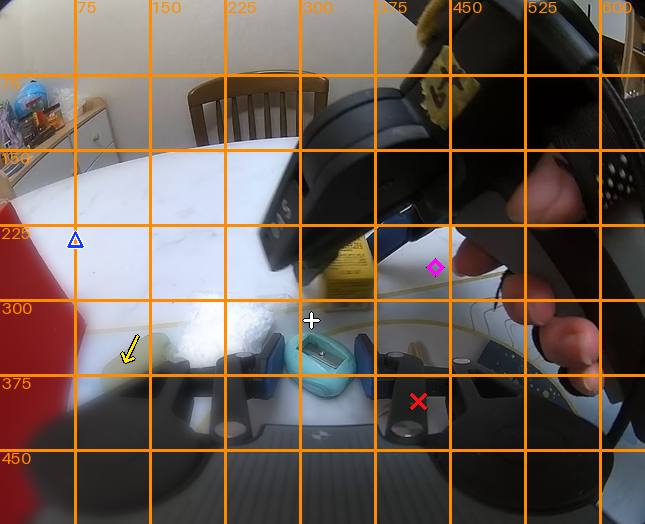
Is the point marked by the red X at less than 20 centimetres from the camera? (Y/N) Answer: Y
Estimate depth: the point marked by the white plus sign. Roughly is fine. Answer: 18 centimetres
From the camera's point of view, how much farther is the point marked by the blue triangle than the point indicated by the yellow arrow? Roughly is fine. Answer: 11 centimetres
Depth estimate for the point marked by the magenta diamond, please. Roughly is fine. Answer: 22 centimetres
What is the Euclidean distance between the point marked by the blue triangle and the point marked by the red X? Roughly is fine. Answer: 33 centimetres
